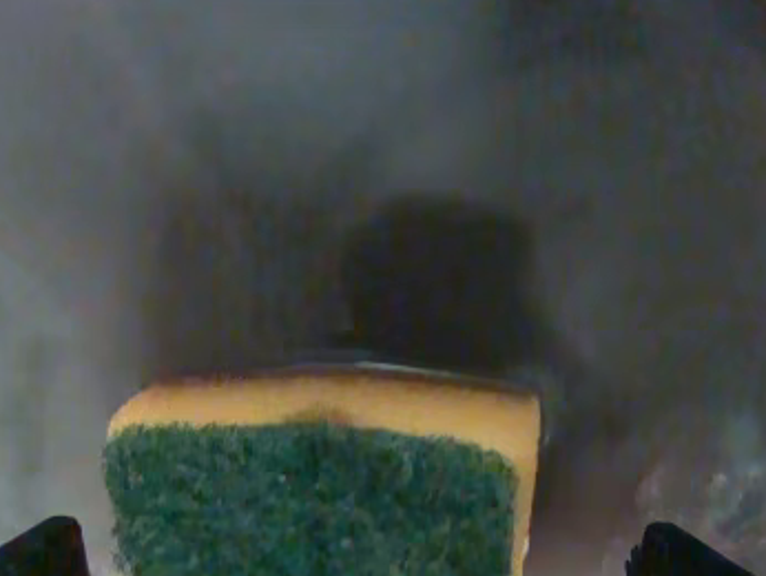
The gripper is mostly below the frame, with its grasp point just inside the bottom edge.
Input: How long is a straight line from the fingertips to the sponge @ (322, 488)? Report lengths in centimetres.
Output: 1.6 cm
